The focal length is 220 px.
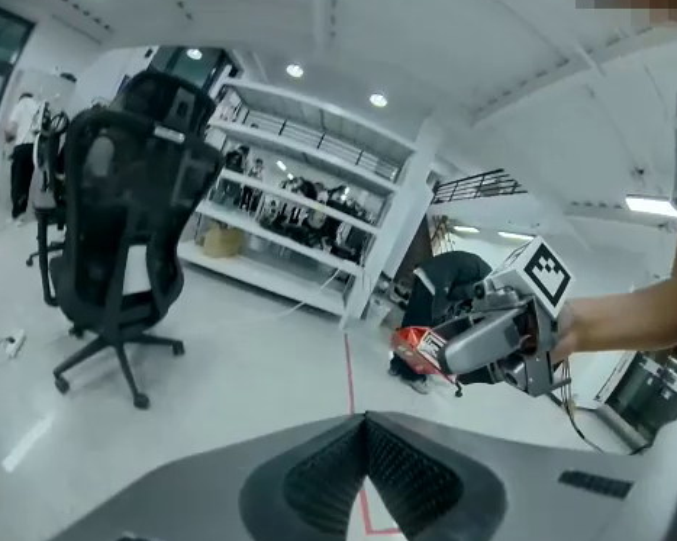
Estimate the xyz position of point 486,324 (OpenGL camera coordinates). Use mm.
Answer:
(127, -43, -158)

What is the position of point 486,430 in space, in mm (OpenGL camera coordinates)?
(1189, -1272, -1228)

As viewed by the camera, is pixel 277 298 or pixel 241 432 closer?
pixel 241 432

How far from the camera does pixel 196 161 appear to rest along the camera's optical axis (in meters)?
0.649

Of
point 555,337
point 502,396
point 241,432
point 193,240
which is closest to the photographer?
point 555,337

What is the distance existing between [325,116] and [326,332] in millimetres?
2089

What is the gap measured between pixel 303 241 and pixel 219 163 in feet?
4.774

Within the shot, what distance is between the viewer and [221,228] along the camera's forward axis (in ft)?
6.760

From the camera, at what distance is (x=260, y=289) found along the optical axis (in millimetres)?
2319

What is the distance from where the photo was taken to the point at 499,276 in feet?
0.663

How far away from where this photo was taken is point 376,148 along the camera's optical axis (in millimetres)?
2240

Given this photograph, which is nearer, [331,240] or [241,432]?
[241,432]

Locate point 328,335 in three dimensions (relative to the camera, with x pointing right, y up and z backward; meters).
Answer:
(-0.099, -0.589, -1.911)

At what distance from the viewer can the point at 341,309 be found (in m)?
2.185

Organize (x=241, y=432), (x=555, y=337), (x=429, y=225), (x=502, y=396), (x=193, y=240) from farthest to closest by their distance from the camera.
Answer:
(x=429, y=225)
(x=193, y=240)
(x=502, y=396)
(x=241, y=432)
(x=555, y=337)

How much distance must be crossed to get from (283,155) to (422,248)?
447.9cm

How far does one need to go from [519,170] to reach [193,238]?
4.279m

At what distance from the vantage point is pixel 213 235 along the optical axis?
206.9 cm

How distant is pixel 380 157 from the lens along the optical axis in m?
2.462

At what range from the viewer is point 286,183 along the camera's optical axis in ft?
6.643

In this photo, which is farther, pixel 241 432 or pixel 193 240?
pixel 193 240

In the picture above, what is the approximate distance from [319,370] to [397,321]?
5.136 feet

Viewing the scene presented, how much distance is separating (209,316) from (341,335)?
3.774 feet
